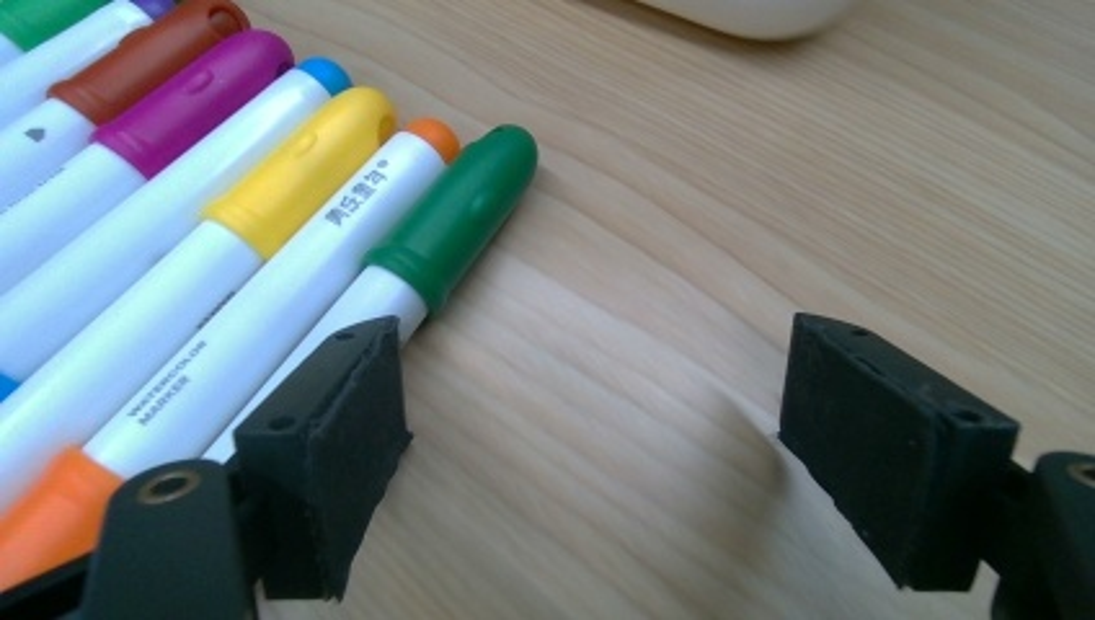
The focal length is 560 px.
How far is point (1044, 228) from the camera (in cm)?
13.9
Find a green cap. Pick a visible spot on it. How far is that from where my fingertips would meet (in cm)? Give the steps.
Where the fingertips would meet: at (590, 343), depth: about 11.2 cm
Green cap: at (440, 238), depth: about 10.9 cm
Ahead = object depth - fingertip depth = 10.9 - 11.2 = -0.3 cm
Right of the fingertips: about -2.9 cm
Down from the fingertips: about -2.0 cm
Straight-line distance = sqrt(ahead^2 + right^2 + down^2) = sqrt((-0.3)^2 + (-2.9)^2 + (-2.0)^2) = 3.5 cm
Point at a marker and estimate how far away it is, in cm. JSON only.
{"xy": [138, 143], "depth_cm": 11.3}
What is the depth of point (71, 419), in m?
0.089
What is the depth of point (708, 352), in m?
0.117
